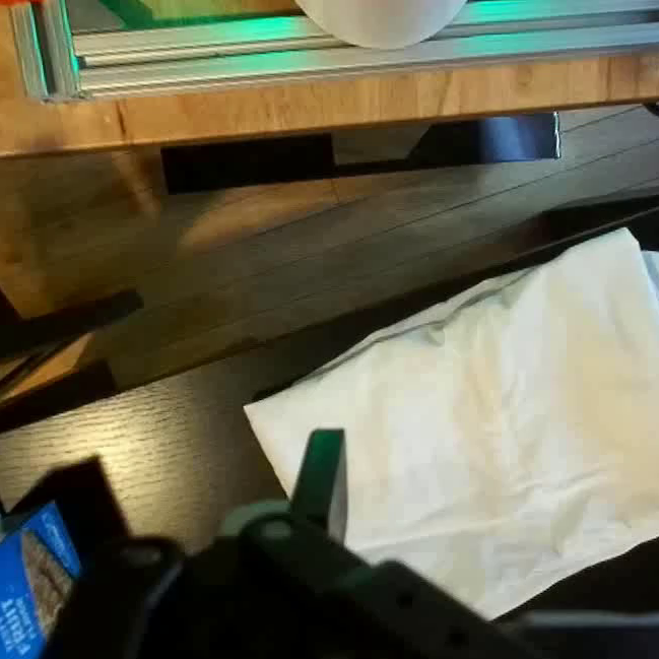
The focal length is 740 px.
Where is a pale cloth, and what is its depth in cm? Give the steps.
Location: (541, 409)
Endpoints: (459, 296), (587, 565)
Span in pixels = sqrt((587 - 459)**2 + (565 - 296)**2) = 298 px
Real span ~ 24.7 cm
Depth = focal length * real span / span in pixels = 740 * 24.7 / 298 = 61.3 cm
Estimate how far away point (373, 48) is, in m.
0.565
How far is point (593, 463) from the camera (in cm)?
61.0
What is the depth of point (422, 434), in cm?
59.6
